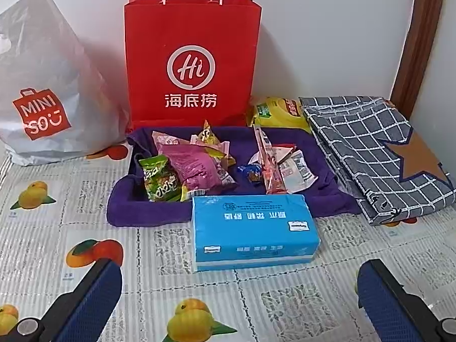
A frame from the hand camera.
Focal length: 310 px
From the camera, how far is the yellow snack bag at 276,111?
0.643 m
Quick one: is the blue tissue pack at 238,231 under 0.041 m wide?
no
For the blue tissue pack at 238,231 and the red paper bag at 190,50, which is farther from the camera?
the red paper bag
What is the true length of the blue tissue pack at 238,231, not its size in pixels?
0.152 m
